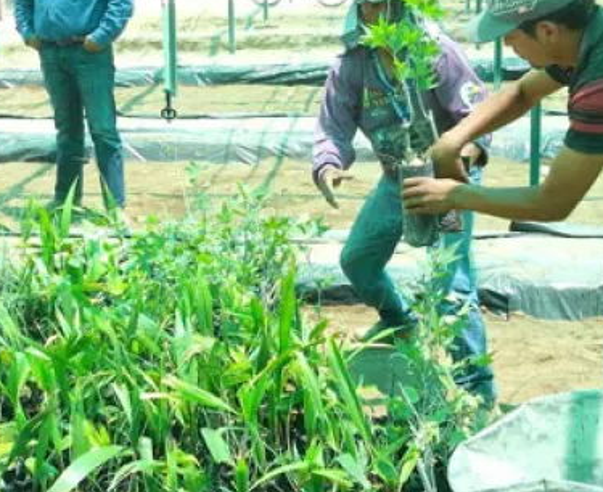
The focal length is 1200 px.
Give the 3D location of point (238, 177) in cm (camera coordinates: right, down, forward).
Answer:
(-43, -46, 814)

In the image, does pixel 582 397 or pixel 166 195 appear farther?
pixel 166 195

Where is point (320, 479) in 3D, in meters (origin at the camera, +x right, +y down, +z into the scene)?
(0.05, 0.59, 3.09)

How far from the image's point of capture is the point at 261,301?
12.4 feet

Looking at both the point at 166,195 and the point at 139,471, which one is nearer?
the point at 139,471

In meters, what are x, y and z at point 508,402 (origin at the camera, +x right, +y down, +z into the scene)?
(0.73, 0.55, 4.32)

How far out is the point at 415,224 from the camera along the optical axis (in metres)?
3.16

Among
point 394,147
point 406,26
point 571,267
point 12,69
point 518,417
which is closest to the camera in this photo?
point 518,417

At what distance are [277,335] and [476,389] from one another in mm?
843

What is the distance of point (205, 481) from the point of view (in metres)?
3.15

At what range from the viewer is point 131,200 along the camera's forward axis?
748 cm

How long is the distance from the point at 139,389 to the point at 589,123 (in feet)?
4.48

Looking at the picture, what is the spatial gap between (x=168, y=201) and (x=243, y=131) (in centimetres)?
158

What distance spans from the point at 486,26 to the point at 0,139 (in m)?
6.58

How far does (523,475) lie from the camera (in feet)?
7.98

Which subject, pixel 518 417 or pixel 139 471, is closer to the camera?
pixel 518 417

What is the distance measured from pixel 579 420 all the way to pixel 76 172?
169 inches

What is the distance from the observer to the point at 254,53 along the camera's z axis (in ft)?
44.0

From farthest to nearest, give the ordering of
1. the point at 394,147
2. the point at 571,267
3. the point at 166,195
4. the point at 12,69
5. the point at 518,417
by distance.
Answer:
the point at 12,69
the point at 166,195
the point at 571,267
the point at 394,147
the point at 518,417

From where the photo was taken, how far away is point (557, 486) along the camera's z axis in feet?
6.86

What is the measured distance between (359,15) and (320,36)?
35.6ft

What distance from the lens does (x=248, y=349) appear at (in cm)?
350

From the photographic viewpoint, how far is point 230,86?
1199cm
